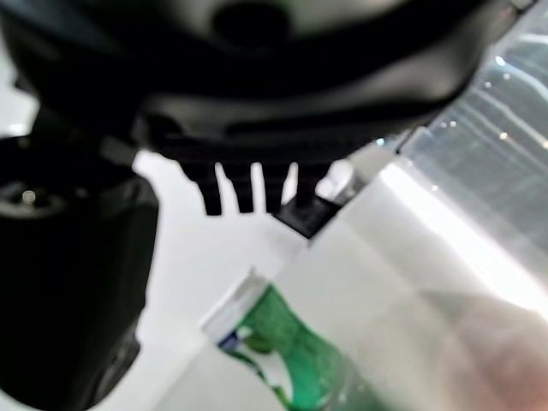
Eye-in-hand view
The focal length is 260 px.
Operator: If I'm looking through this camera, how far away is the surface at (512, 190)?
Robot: The surface at (512, 190) is at a depth of 8.4 inches.
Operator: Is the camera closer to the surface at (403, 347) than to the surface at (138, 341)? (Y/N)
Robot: N.
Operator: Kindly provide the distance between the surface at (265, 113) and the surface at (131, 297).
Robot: A straight line from the surface at (265, 113) to the surface at (131, 297) would be 2.3 inches long.
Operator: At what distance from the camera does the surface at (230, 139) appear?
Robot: The surface at (230, 139) lies at roughly 2.4 inches from the camera.
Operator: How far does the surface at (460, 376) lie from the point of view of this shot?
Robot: From the lens, the surface at (460, 376) is about 5.4 inches away.
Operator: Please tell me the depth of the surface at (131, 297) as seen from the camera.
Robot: In this image, the depth of the surface at (131, 297) is roughly 2.7 inches.
